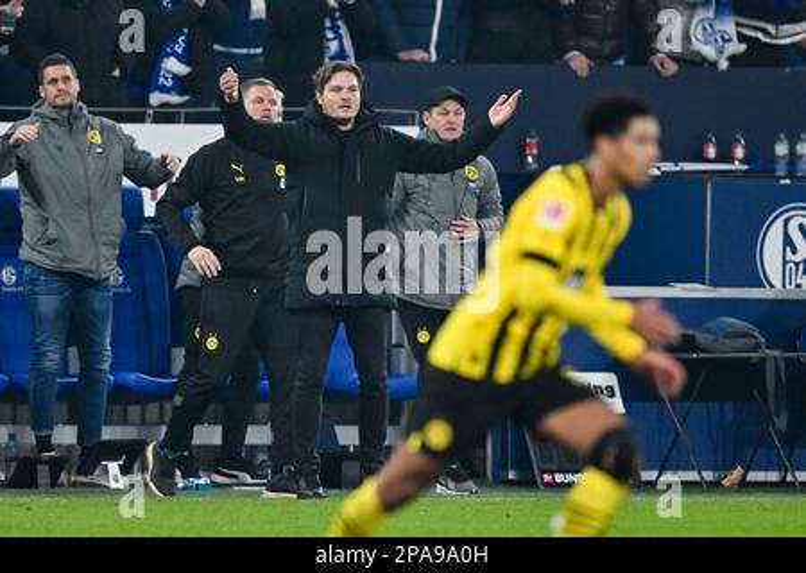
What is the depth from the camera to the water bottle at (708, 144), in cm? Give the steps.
Opposite edges: (709, 131), (709, 161)
Physical size across the line of sight ≈ 22.8 cm
Size in pixels = 161 - 131 = 30 px
Focal length ≈ 2510 px
Depth = focal length × physical size / size in pixels = 2510 × 22.8 / 30 = 1907.6 cm
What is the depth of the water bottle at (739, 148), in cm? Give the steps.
Opposite edges: (738, 131), (738, 165)
Physical size across the line of sight ≈ 25.6 cm
Size in pixels = 165 - 131 = 34 px
Depth = focal length × physical size / size in pixels = 2510 × 25.6 / 34 = 1889.9 cm
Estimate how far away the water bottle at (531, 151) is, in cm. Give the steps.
Opposite edges: (531, 129), (531, 172)
Physical size across the line of sight ≈ 31.3 cm
Size in pixels = 172 - 129 = 43 px
Depth = focal length × physical size / size in pixels = 2510 × 31.3 / 43 = 1827.0 cm
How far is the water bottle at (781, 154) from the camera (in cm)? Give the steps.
Opposite edges: (781, 132), (781, 177)
Physical size across the line of sight ≈ 34.1 cm
Size in pixels = 177 - 132 = 45 px
Depth = focal length × physical size / size in pixels = 2510 × 34.1 / 45 = 1902.0 cm
